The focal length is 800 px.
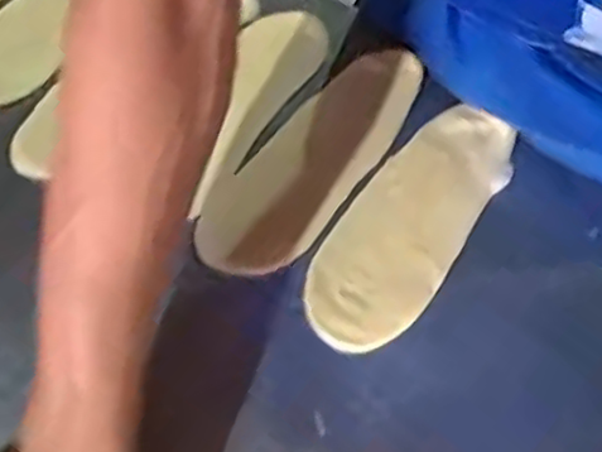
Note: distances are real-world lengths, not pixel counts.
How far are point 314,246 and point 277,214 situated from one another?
0.032m

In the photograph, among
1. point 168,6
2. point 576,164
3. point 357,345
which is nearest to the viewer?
point 168,6

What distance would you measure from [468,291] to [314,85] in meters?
0.179

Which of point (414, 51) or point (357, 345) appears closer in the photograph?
point (357, 345)

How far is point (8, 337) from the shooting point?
1.535 ft

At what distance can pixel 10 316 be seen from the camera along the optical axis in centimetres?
47.4

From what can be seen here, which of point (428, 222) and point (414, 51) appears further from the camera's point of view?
point (414, 51)

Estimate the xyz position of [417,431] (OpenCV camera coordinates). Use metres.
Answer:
(0.068, 0.120, 0.465)

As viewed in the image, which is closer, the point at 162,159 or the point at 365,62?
the point at 162,159

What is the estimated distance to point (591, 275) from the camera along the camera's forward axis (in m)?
0.505

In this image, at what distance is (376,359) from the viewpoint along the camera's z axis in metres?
0.475

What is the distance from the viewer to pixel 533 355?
0.489 metres

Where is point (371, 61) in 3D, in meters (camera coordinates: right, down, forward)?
(0.050, -0.116, 0.561)

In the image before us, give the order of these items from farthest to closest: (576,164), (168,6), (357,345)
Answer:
1. (576,164)
2. (357,345)
3. (168,6)

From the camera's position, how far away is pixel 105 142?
349 mm

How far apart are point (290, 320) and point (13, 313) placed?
164 mm

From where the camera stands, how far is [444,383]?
1.568ft

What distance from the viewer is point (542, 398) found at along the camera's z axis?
0.479 metres

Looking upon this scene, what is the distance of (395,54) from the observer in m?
0.559

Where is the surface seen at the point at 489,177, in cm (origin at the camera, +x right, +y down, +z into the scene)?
(12.4, -3.2, 52.1)

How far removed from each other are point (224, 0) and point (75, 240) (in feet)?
0.415

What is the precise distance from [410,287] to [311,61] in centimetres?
19.0

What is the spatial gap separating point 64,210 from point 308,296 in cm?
17.3
